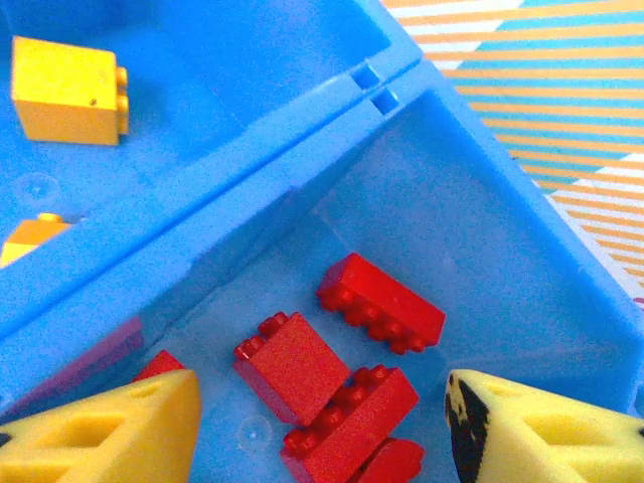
I want a half-size crop that includes the yellow brick at pixel (67, 88). Which half do I discard, right or left?
Right

Does the yellow brick at pixel (67, 88) lie within pixel columns width / 2 to width?
No

